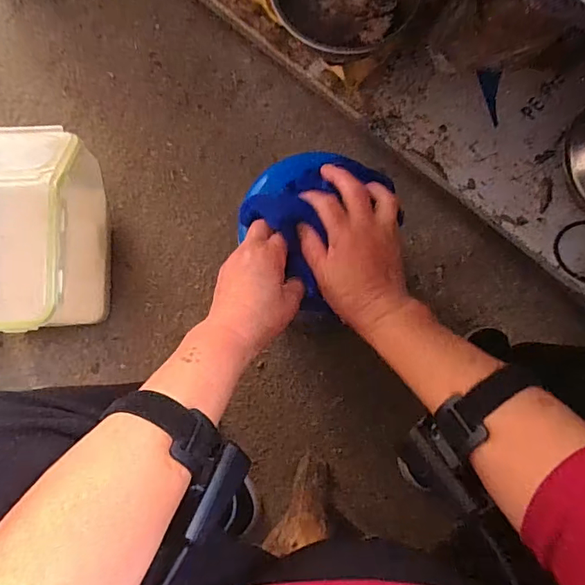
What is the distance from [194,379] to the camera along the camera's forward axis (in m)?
0.321

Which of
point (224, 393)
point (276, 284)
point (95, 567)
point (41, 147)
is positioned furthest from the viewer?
point (41, 147)

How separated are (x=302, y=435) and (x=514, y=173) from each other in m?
0.467

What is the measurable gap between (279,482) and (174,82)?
2.052 feet

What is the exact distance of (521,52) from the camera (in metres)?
0.590

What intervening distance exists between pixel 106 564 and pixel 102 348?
1.596 ft

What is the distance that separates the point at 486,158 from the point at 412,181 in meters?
0.116

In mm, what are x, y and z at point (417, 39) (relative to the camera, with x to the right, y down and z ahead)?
(165, -333, 587)

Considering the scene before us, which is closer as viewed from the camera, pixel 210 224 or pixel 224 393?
pixel 224 393

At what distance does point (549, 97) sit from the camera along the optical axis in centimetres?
62.0

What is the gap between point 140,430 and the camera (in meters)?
0.285

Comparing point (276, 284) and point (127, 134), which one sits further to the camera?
point (127, 134)

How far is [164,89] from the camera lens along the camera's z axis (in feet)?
2.323

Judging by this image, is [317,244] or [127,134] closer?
[317,244]

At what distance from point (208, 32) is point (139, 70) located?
0.126m

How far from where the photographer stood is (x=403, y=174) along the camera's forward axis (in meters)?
0.698

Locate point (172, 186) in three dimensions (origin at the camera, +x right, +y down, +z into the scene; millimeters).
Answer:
(-185, -165, 701)

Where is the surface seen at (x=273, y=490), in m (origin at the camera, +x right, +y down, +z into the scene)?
(-0.026, 0.278, 0.656)

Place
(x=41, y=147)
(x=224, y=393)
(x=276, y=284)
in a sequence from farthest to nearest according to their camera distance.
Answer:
(x=41, y=147) > (x=276, y=284) > (x=224, y=393)

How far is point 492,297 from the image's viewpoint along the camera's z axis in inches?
26.45

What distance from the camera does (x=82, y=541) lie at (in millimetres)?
229

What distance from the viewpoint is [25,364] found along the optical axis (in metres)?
0.681

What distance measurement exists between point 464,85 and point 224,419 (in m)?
0.577
